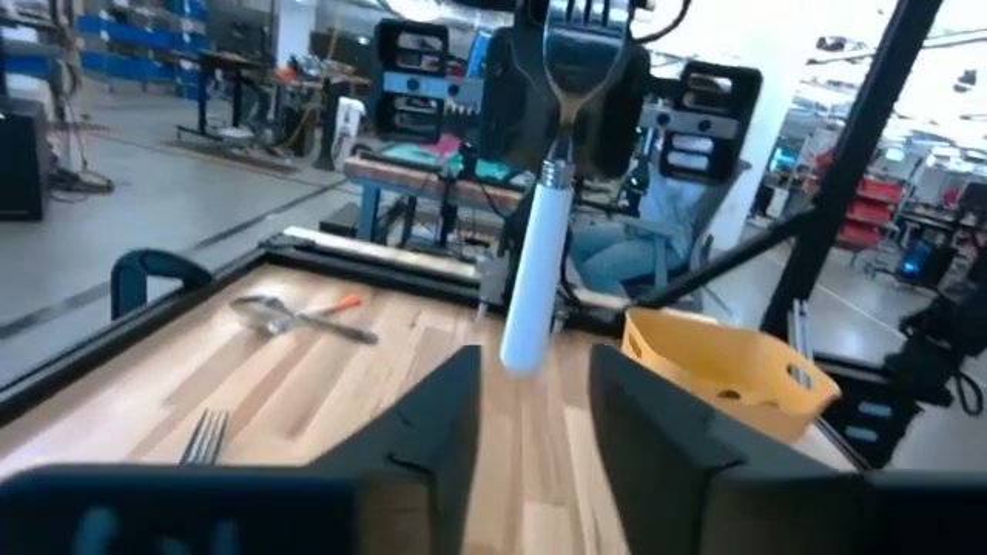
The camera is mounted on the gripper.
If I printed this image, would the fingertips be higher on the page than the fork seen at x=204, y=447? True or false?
true
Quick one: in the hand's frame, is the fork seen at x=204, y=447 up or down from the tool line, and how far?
down by 17.8 cm
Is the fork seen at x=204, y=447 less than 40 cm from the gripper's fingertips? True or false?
true
